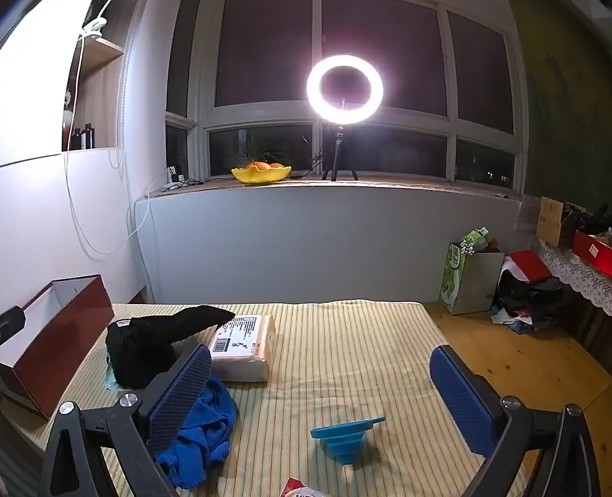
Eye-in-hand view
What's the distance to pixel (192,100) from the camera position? 123.1 centimetres
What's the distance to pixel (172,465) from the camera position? 14.5 centimetres
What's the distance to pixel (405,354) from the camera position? 33.1 centimetres
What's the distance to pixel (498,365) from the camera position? 53.0 centimetres
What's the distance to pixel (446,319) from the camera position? 77.9 centimetres
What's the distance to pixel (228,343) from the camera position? 30.7 centimetres
